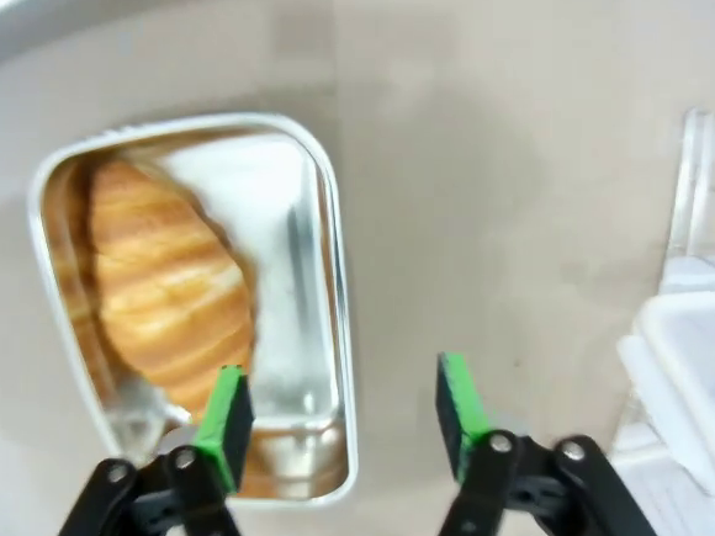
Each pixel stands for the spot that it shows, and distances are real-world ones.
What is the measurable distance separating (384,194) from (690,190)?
17.4cm

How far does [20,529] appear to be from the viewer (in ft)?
1.069

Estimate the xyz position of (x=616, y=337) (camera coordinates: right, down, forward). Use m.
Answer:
(0.149, 0.039, 0.226)

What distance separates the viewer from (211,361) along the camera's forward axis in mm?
201

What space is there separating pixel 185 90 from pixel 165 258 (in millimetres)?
82

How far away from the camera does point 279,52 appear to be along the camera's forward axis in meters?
0.189

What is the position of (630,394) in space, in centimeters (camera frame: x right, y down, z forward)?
(17.2, 7.9, 23.8)

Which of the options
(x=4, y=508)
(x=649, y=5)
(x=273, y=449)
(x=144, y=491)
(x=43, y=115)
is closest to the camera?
(x=144, y=491)

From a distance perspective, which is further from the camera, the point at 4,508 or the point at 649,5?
the point at 4,508

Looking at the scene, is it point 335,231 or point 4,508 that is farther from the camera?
point 4,508

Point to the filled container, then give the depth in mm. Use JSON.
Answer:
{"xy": [332, 227], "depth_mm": 213}

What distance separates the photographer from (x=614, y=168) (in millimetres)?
198

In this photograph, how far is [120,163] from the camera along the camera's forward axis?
0.189 m

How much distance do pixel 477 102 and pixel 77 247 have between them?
0.647 ft

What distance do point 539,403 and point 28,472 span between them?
41.3 cm

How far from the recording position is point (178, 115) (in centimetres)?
19.9

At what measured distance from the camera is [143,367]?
0.191 metres

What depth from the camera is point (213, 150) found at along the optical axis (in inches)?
8.02
